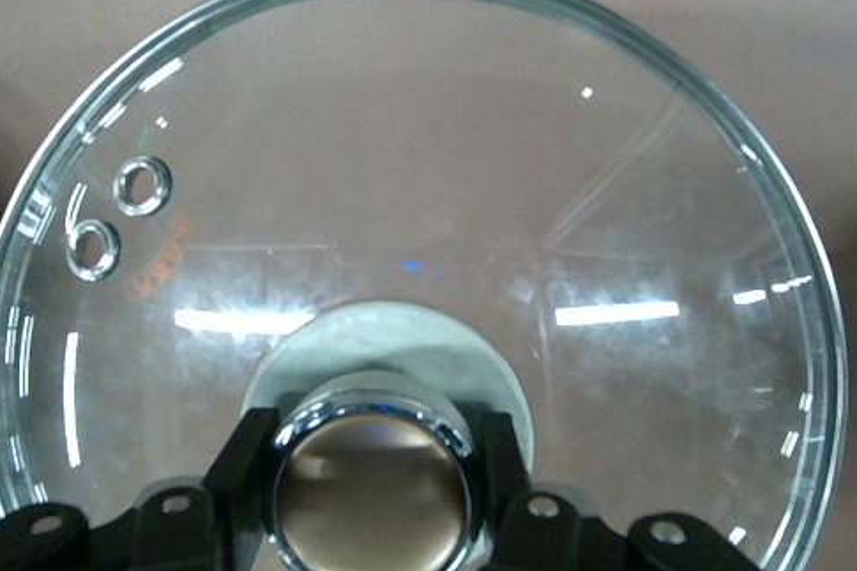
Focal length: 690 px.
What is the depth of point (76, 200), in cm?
18.7
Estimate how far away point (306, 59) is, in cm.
18.4
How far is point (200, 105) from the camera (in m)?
0.18
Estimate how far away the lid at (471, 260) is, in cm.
18.5
